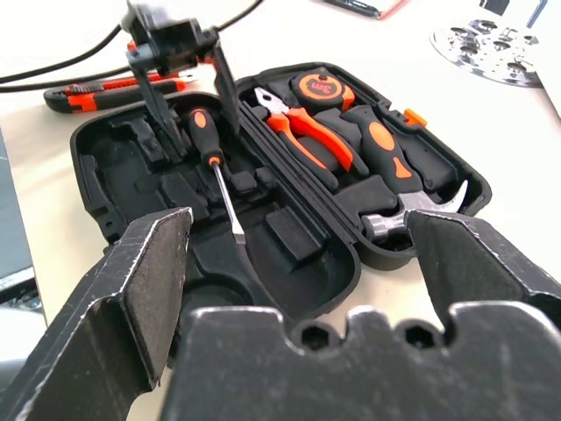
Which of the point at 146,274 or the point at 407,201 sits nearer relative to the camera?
the point at 146,274

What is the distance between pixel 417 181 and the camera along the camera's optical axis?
0.950 ft

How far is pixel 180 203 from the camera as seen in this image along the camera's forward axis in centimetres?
25.4

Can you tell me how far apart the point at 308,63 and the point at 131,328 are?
15.06 inches

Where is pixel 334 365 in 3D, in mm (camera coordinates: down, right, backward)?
(21, 8, -46)

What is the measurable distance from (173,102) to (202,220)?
0.450ft

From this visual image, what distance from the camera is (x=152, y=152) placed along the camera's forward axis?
290mm

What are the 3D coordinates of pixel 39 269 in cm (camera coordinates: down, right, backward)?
(4.3, -16.3, -23.4)

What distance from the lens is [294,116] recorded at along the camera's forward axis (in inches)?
12.98

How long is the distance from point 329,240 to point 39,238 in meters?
0.210

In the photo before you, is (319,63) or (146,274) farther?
(319,63)

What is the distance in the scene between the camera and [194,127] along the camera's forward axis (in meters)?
0.297

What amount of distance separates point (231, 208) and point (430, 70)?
0.377 m

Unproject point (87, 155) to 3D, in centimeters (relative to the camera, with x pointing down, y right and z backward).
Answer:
(-4.0, -15.2, -27.6)

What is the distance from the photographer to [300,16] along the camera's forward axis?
1.828ft

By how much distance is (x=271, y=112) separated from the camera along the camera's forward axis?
1.093 feet

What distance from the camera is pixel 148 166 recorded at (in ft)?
0.958

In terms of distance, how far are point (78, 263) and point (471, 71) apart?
523 millimetres

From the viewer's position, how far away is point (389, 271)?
0.256 metres

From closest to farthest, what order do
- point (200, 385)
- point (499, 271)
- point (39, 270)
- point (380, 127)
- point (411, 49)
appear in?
1. point (200, 385)
2. point (499, 271)
3. point (39, 270)
4. point (380, 127)
5. point (411, 49)

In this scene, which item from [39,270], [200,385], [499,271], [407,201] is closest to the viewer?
[200,385]

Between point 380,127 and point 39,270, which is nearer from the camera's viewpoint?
point 39,270

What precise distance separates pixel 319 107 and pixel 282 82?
0.055 meters
